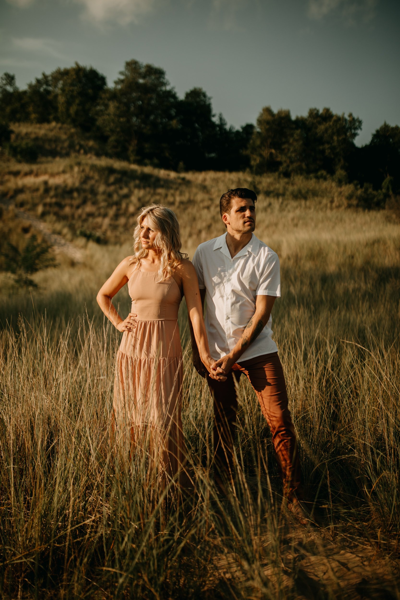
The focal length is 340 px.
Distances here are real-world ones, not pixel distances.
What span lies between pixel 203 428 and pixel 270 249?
176cm

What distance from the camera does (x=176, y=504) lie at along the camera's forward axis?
6.65 ft

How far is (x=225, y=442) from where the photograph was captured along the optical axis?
8.58 ft

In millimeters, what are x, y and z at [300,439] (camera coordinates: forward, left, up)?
(2844, -847, -1172)

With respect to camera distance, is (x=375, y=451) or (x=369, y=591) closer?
(x=369, y=591)

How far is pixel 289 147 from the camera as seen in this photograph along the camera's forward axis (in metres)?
33.1

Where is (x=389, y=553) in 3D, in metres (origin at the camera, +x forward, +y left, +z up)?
(1.95, -1.09, -1.46)

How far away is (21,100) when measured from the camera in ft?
147

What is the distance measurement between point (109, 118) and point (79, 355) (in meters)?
42.4

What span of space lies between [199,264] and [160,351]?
773mm

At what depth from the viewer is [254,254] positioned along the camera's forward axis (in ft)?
7.97

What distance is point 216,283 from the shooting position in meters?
2.54

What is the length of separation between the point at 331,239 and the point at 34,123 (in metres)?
44.1

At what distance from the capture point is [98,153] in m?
35.4

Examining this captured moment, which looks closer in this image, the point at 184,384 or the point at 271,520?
the point at 271,520

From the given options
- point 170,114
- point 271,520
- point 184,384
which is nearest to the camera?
point 271,520

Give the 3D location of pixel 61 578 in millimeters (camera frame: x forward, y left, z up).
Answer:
(1803, 736, -1484)

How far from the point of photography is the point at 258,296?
239 cm

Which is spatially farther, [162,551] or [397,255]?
[397,255]

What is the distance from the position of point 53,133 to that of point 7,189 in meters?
18.4

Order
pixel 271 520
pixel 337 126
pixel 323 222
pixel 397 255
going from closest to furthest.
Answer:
1. pixel 271 520
2. pixel 397 255
3. pixel 323 222
4. pixel 337 126

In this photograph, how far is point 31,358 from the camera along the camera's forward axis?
3.45 m

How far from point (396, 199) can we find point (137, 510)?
1451cm
